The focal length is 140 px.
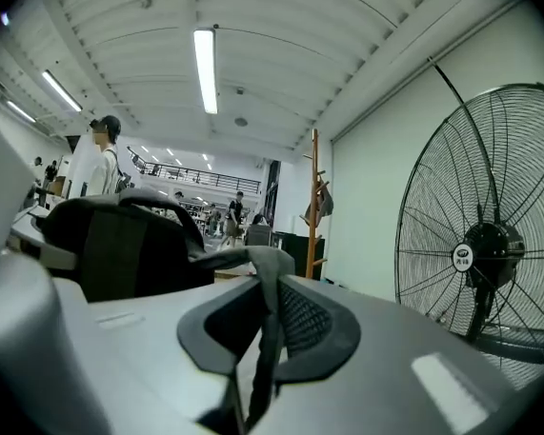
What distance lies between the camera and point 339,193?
185.8 cm

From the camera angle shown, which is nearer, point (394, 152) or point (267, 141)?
point (394, 152)

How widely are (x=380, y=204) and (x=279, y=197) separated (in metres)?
3.059

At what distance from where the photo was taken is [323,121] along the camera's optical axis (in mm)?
1882

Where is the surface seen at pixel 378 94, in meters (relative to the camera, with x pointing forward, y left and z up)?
(1.029, -1.190, 1.330)

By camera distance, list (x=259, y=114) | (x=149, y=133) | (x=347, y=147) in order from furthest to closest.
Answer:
(x=149, y=133)
(x=259, y=114)
(x=347, y=147)

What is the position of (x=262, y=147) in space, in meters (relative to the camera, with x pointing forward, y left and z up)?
(2.980, 0.215, 1.578)

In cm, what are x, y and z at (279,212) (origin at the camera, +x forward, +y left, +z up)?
(390.4, -20.9, 12.8)

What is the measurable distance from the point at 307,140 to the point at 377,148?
5.004ft

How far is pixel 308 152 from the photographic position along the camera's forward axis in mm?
2558

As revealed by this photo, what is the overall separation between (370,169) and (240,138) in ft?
8.534

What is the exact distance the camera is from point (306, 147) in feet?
8.516

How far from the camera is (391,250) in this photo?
3.467 ft

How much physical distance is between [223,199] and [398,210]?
526.5 centimetres

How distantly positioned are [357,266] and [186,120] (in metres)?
3.669

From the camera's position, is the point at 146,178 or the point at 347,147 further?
the point at 146,178

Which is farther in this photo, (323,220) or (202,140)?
(202,140)

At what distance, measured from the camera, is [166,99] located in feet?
5.393

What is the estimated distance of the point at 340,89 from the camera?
1.362 m

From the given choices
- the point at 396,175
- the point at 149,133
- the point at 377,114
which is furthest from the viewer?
the point at 149,133

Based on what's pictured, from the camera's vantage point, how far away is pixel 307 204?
235.2 centimetres

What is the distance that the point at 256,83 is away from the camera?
145.0 cm

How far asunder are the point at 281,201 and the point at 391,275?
3.133 metres
